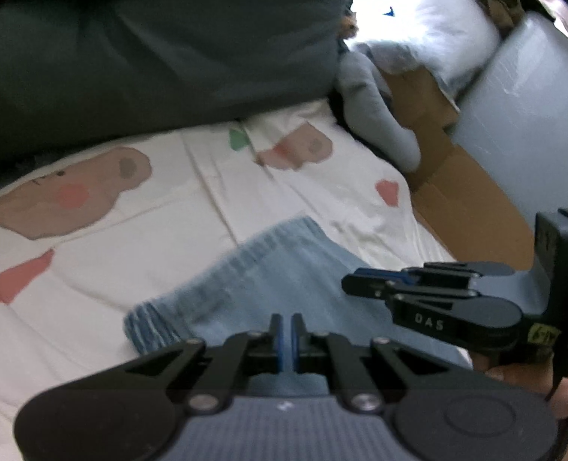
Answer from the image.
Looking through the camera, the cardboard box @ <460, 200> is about 61.0 cm away.
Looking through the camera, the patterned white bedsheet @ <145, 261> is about 21.9 cm away.
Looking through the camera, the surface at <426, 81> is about 55.2 cm away.
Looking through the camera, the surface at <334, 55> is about 44.7 cm away.
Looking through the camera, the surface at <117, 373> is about 6.3 cm away.
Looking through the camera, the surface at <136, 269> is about 21.1 cm away.
